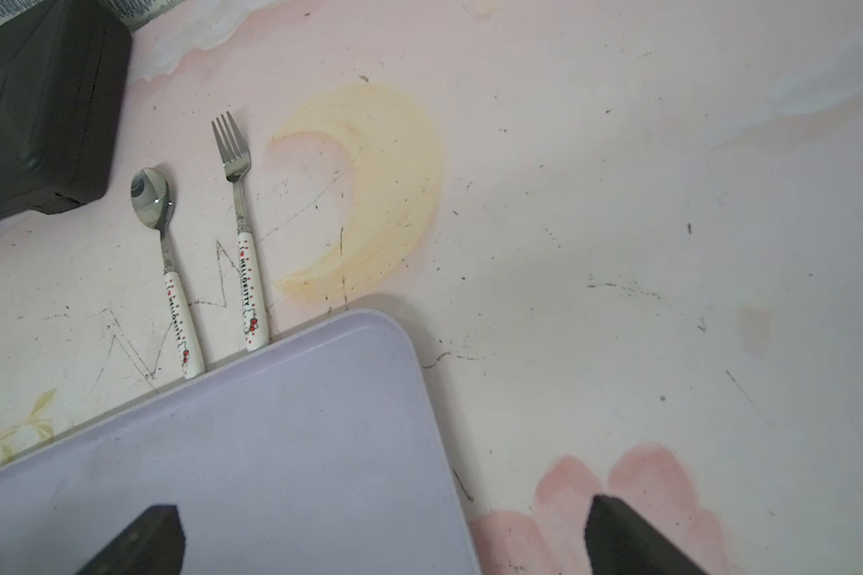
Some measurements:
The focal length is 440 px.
<question>Is the fork located at (233, 150) less than 0.49 metres from the gripper's fingertips?</question>
<answer>Yes</answer>
<question>Give the distance from the end effector fingertips to the lilac tray located at (295, 455). In meters, please.</question>
<answer>0.176 metres</answer>
